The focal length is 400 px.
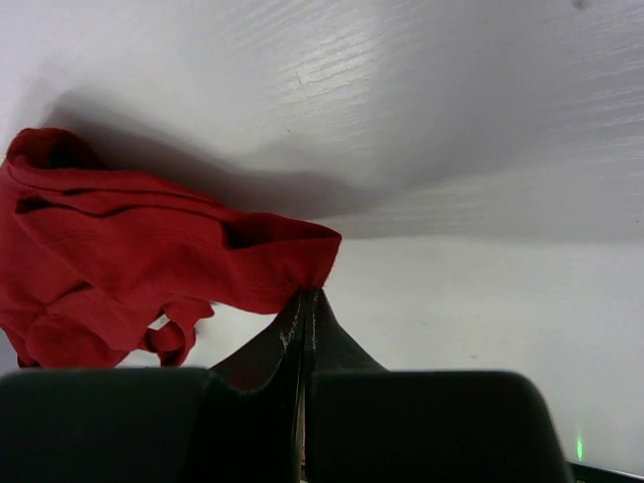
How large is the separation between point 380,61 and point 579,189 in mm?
69

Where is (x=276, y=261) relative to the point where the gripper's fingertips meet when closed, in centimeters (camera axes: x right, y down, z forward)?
(-1.3, -1.3, 0.0)

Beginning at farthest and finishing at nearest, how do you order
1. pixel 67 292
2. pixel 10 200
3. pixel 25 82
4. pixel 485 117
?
pixel 67 292 > pixel 10 200 > pixel 25 82 > pixel 485 117

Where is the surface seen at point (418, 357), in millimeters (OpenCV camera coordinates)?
(66, 79, 277)

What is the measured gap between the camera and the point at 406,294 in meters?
0.202

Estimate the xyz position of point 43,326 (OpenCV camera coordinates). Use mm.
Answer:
(-181, 53, 255)

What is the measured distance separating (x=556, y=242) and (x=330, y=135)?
3.39 inches

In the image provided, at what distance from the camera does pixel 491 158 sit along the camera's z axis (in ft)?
0.378

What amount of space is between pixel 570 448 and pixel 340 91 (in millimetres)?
411

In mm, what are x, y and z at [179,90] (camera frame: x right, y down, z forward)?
(-47, -51, 129)

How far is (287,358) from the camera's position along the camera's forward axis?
84 millimetres

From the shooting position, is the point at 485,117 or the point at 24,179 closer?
the point at 485,117

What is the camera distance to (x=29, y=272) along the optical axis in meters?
0.221

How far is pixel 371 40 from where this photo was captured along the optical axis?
96 millimetres

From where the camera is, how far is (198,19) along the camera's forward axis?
0.346 feet

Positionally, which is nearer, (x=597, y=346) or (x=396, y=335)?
(x=597, y=346)

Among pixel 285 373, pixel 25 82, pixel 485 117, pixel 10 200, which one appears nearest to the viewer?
pixel 285 373

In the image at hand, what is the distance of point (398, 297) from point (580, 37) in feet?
0.476

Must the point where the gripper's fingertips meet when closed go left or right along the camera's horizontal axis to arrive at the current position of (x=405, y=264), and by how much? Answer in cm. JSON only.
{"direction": "right", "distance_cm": 4.1}

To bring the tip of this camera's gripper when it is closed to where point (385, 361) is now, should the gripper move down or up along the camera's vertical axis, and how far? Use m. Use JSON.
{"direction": "down", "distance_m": 0.071}

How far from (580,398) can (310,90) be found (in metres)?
0.263

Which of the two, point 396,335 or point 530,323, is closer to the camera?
point 530,323

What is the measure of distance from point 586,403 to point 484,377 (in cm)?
28.9

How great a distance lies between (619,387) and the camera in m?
0.223

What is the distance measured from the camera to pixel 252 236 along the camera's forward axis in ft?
0.537

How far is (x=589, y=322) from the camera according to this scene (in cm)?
17.4

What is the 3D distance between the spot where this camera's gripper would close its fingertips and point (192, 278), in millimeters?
63
